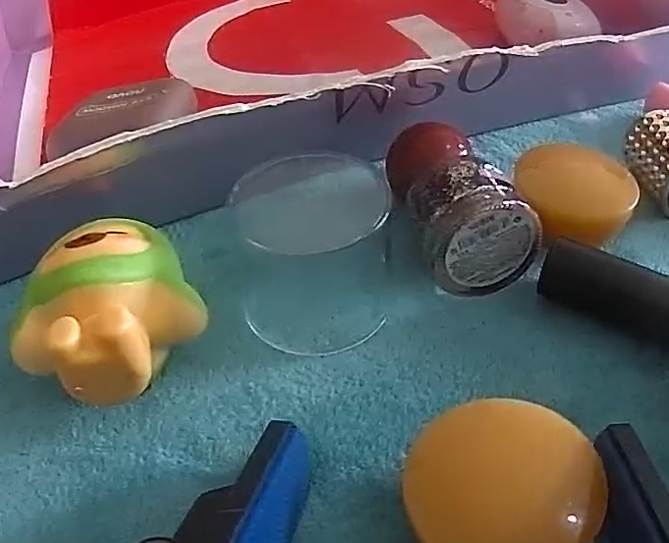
The depth of pixel <621, 133> is 8.1 in.
The depth of pixel <145, 91> is 7.7 in.
The depth of pixel <202, 346> is 5.7 in.
The depth of pixel <449, 430> is 4.2 in.
The depth of pixel <648, 4> is 9.4 in.
The depth of pixel <665, 331> is 5.0 in.
Relative to the camera, pixel <243, 303> sits at a depth of 6.1 in.
Taking depth into account, pixel <621, 133> and pixel <145, 91> are 6.8 in apart.
